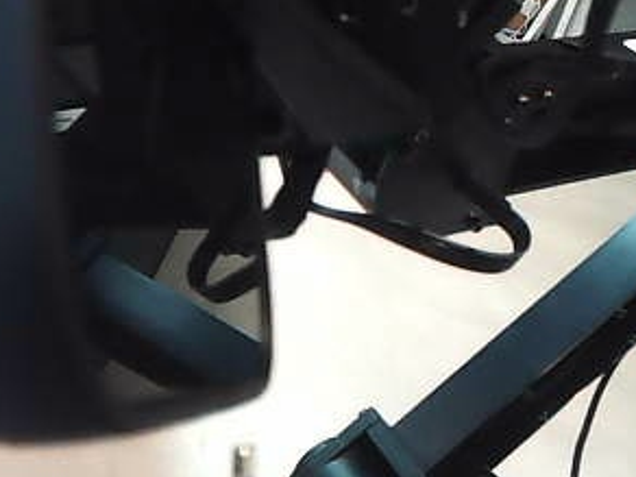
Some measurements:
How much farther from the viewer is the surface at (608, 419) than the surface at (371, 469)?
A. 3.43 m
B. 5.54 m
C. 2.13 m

C. 2.13 m

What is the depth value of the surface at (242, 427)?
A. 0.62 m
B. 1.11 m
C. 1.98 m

C. 1.98 m

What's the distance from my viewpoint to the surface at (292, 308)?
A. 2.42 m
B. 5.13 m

A. 2.42 m

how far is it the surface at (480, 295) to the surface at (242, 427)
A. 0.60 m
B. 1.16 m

B. 1.16 m

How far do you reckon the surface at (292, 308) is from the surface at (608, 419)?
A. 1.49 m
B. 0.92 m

B. 0.92 m

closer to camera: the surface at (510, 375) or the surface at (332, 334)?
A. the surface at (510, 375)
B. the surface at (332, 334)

A. the surface at (510, 375)

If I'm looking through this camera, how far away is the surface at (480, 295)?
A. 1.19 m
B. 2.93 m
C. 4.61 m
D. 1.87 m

B. 2.93 m

